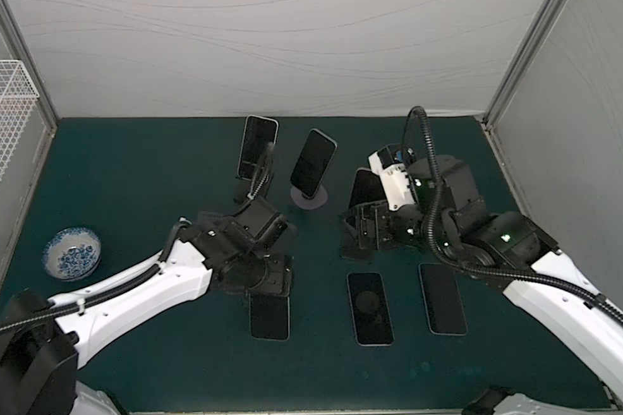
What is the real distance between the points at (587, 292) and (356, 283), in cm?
50.0
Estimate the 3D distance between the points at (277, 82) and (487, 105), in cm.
59.2
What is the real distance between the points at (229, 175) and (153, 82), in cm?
32.1
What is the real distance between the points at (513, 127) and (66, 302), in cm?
116.2
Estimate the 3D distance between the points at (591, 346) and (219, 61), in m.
0.93
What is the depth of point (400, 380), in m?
0.82
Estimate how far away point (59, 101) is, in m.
1.23
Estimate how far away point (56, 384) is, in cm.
41.1
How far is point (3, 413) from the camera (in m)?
0.43
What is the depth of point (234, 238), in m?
0.64
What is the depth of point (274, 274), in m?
0.73
